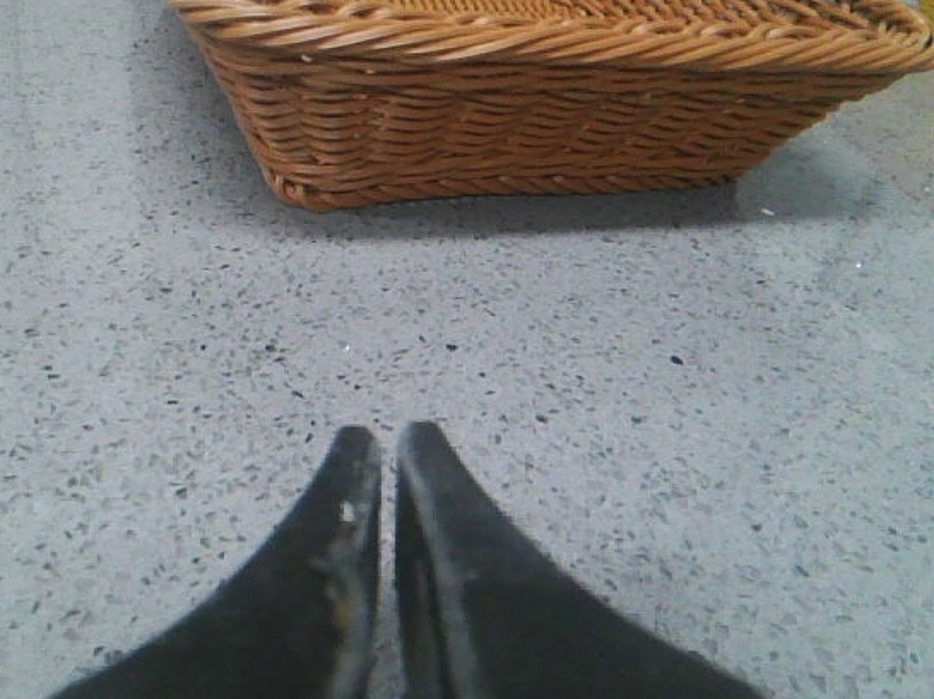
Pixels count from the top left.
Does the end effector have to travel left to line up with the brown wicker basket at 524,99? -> No
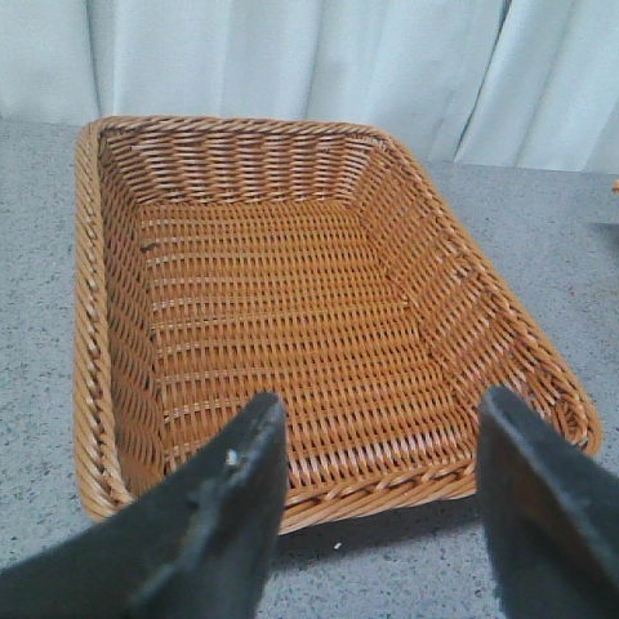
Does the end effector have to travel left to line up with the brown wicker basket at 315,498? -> Yes
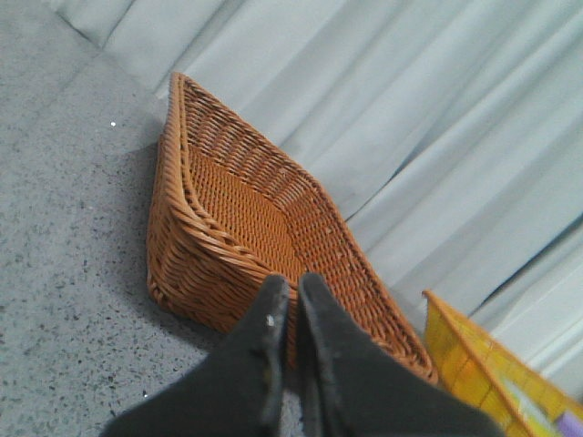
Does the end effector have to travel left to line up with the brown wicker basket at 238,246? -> Yes
